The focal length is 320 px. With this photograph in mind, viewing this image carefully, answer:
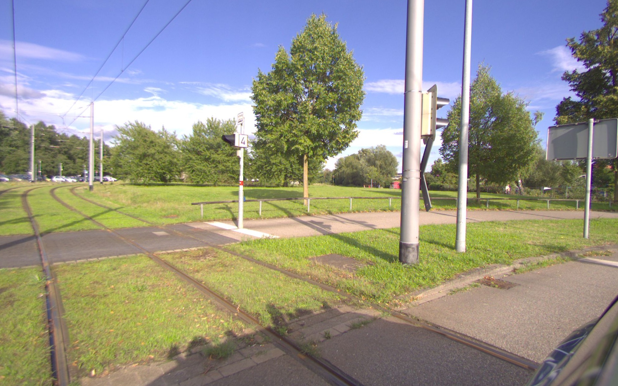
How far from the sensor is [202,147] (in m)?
41.2

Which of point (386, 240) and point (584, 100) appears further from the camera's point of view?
point (584, 100)

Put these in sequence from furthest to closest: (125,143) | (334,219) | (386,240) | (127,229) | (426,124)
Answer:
(125,143)
(334,219)
(127,229)
(386,240)
(426,124)

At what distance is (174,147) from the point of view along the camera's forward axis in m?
45.8

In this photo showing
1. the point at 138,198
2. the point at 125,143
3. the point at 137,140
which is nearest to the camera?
the point at 138,198

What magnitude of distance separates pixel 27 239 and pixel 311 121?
11546 mm

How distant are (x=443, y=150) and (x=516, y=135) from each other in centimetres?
533

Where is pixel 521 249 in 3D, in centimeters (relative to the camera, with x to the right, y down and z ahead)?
(458, 117, 702)

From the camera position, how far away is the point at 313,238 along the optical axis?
8.25 metres

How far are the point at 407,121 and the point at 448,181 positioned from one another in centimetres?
7621

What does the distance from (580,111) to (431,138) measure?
11.6 meters

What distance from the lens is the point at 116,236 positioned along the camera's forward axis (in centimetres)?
844

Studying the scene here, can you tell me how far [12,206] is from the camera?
15603 mm

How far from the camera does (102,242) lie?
754cm

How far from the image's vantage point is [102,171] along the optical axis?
5231 cm

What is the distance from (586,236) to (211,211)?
505 inches

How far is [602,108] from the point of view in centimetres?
1309

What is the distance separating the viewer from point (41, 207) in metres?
15.2

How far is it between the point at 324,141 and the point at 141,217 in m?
9.64

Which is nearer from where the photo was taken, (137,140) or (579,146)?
(579,146)

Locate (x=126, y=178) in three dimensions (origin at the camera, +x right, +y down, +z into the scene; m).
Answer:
(-23.79, -1.78, 41.74)

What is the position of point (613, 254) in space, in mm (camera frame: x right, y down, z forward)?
(6857, 1324, 7371)

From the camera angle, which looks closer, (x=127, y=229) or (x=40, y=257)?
(x=40, y=257)
